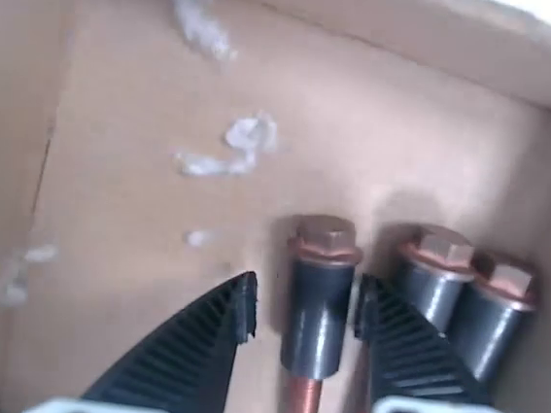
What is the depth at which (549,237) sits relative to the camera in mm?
129

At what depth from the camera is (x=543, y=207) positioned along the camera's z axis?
0.13m

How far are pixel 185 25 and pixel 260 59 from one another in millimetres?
24

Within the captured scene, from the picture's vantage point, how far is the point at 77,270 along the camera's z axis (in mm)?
150

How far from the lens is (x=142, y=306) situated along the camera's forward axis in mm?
153

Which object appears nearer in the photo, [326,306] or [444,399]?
[444,399]

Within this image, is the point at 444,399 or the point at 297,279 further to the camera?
the point at 297,279

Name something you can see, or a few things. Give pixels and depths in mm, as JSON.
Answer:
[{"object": "cardboard box", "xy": [113, 177], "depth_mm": 142}]

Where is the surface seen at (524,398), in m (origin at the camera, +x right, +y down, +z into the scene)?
(0.070, 0.054, 0.122)

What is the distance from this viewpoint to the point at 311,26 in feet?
0.42

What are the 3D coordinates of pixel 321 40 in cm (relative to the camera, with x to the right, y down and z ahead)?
(1.3, -4.9, 13.0)

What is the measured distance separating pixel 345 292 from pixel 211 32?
8.6 centimetres

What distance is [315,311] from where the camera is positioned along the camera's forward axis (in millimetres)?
130

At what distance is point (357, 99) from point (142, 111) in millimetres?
66

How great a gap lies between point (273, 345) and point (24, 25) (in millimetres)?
123

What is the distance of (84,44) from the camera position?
13.2 centimetres

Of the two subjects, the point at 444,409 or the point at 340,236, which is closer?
the point at 444,409

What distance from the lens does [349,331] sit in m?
0.15
